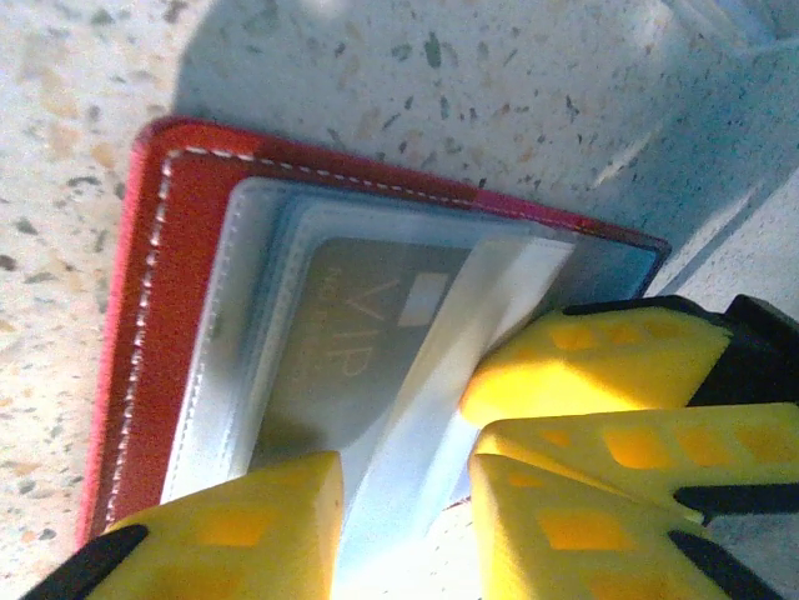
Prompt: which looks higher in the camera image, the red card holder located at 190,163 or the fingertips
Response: the red card holder located at 190,163

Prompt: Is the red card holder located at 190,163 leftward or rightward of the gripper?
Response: left

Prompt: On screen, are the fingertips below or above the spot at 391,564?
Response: above

